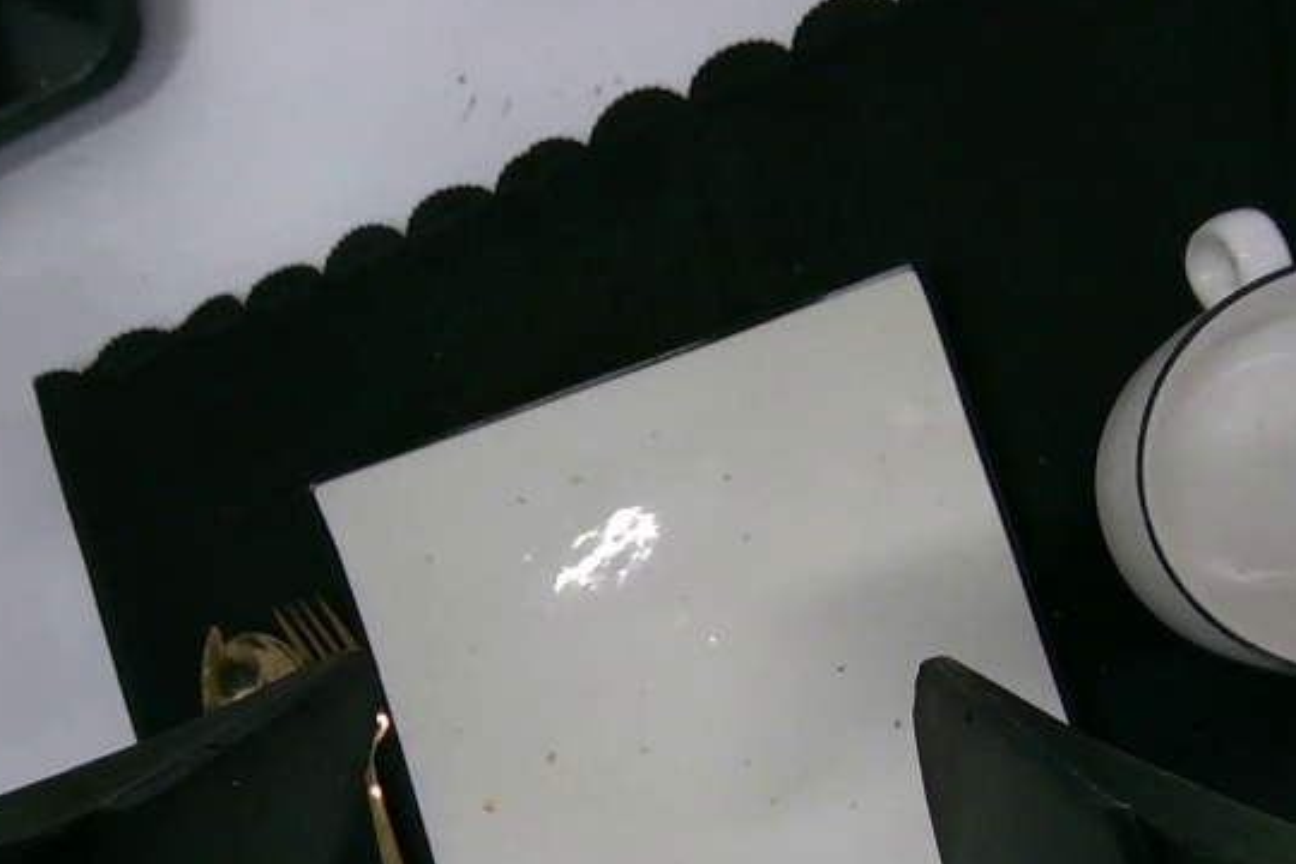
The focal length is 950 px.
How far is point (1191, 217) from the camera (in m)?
0.279
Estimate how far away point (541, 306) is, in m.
0.324
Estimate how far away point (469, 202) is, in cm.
33.6
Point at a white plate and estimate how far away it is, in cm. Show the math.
Pixel: (658, 598)
Endpoints: (413, 775), (1024, 597)
Apparent size = sqrt((1024 - 413)^2 + (775 - 597)^2) = 636 px
Physical size ≈ 20.8 cm
Distance from the camera = focal length * physical size / apparent size = 950 * 20.8 / 636 = 31.1 cm
